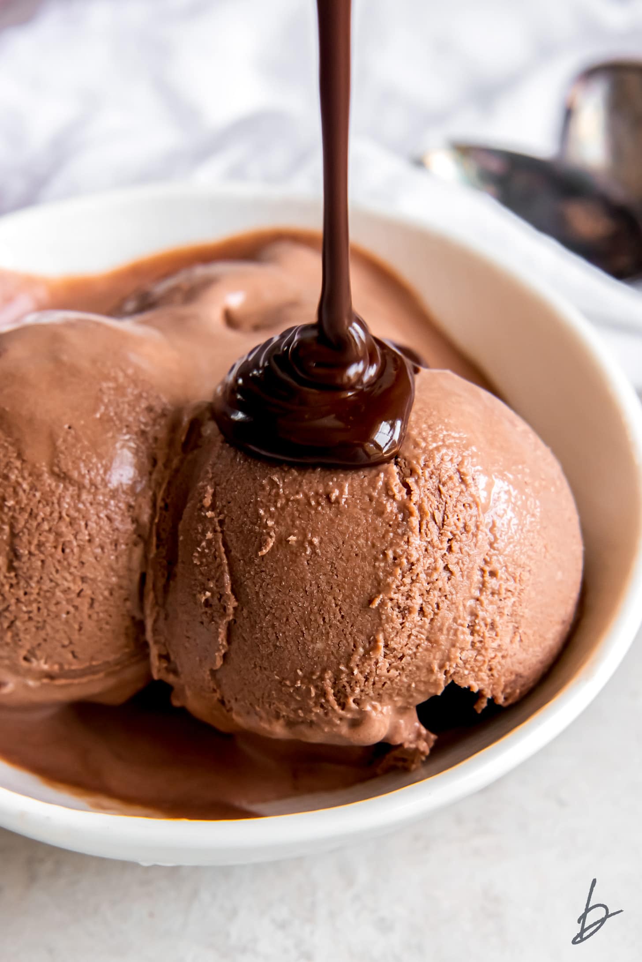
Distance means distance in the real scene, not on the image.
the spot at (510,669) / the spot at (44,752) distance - 0.064 m.
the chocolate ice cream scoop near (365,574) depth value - 0.176 m.
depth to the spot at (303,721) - 0.181 m.
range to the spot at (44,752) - 0.192 m.
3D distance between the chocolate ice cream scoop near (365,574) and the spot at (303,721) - 0.021 m.
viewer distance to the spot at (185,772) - 0.191 m.
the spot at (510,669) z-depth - 0.186 m.
